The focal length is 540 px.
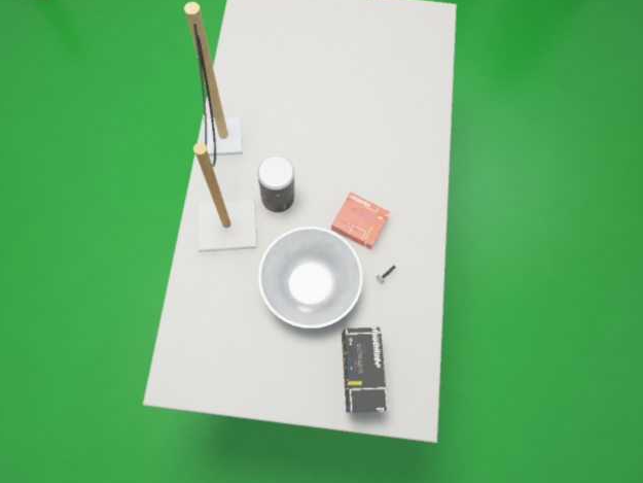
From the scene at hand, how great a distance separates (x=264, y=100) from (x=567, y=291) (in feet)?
3.893

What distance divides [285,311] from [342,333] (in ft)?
0.357

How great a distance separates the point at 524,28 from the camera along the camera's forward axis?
2052 millimetres

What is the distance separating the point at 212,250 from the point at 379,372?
0.381 m

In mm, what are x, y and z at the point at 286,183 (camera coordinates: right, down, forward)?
(-61, -101, 941)

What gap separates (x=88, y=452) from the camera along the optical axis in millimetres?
1529

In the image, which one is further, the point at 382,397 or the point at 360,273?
the point at 360,273

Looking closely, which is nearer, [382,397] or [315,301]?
[382,397]

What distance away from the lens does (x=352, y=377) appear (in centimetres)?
89.3

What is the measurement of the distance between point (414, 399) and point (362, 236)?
0.306m

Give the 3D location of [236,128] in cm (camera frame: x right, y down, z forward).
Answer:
(-17.3, -22.9, 108.8)

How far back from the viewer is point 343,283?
999 mm

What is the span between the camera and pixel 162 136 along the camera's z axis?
6.043ft

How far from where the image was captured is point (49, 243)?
1708 millimetres

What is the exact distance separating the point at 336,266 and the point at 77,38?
152.9 centimetres

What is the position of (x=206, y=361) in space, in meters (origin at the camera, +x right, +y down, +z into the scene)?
(-0.206, 0.215, 0.961)

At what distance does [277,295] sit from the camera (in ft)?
3.226

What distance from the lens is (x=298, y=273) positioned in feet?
3.327

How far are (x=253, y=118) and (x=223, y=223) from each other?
25.2 cm

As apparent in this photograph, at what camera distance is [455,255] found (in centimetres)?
176.3
